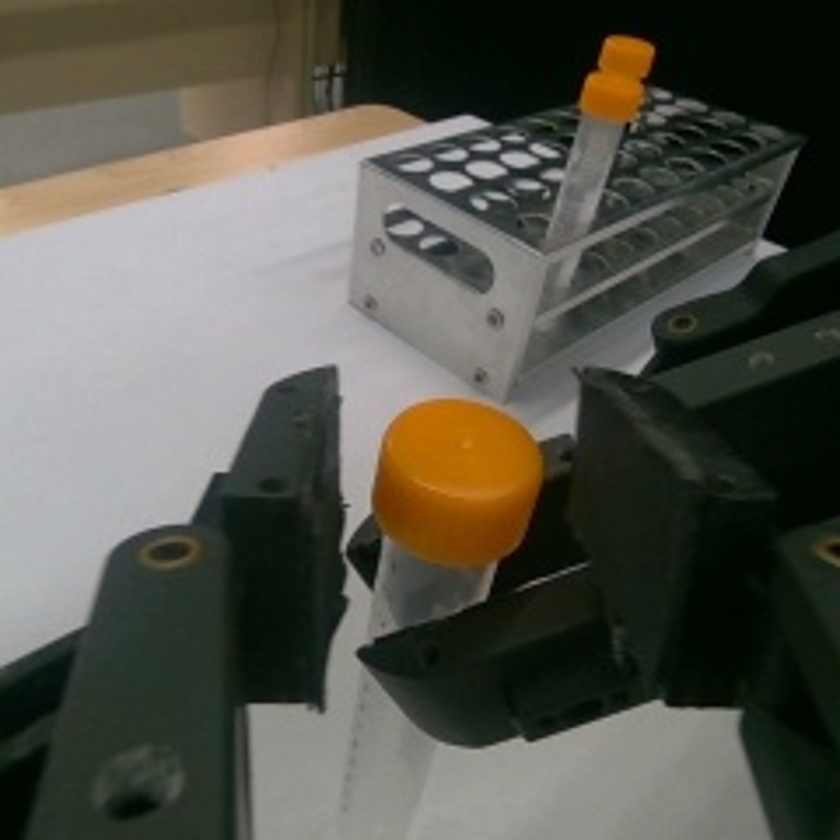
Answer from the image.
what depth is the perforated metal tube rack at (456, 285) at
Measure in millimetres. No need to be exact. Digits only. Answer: 321
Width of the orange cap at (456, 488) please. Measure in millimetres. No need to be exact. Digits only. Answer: 18
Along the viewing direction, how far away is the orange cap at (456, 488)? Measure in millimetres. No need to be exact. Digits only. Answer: 94
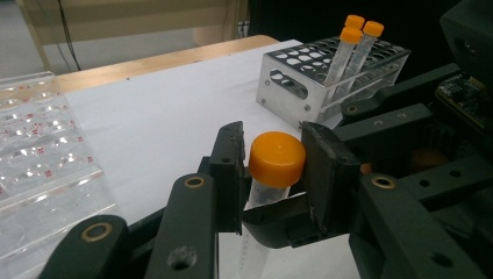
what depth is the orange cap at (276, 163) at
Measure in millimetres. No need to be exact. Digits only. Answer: 89
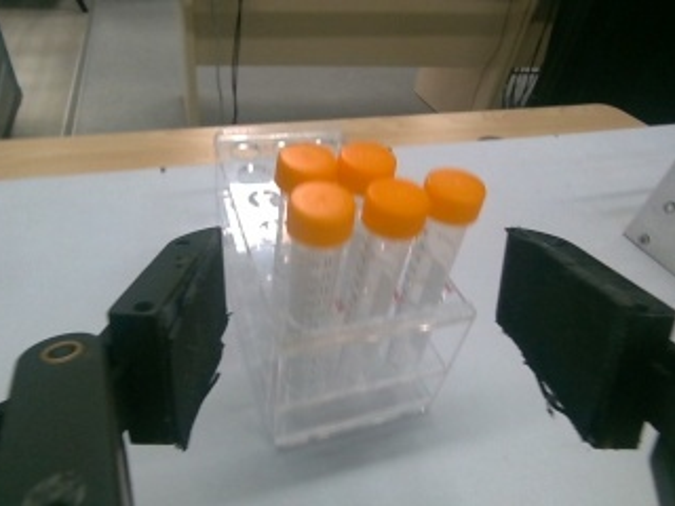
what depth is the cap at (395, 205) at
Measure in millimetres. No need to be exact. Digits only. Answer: 141
